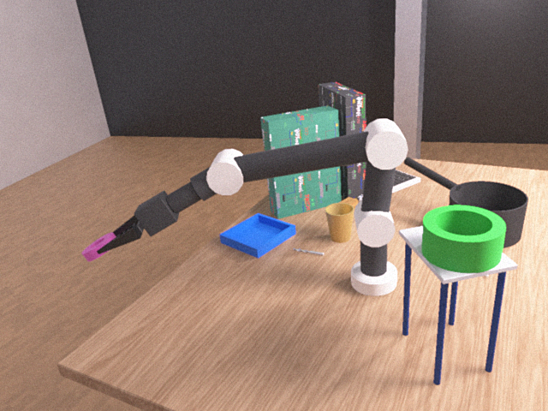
1. nearer the camera? pixel 355,338 or the box at pixel 306,185
pixel 355,338
2. Depth reading at the cup at pixel 340,222? No need to be exact.
about 1060 millimeters
3. Which is further into the scene, pixel 340,193 or pixel 452,250?
pixel 340,193
4. Pixel 347,232 or pixel 360,233: which one is farther away from the camera?
pixel 347,232
5. What distance separates pixel 78,309 from the camera? No need to be exact.
about 2197 millimeters
6. Distance of pixel 339,197 from the lens? No need to be exact.
about 1279 millimeters
